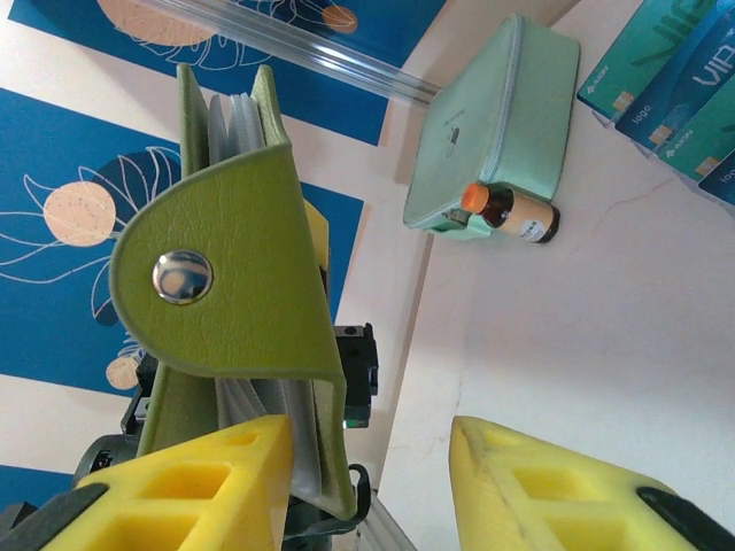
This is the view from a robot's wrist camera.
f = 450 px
From where this photo was taken, how far away is the small olive-green folding card holder at x=238, y=211?
Answer: 8 centimeters
so is the small olive-green folding card holder at x=238, y=211 left of the tool tip or what
Return a boolean.
Answer: true
quick one: wrist camera frame, up or down for the fingers to point at the small olive-green folding card holder at x=238, y=211
Answer: up
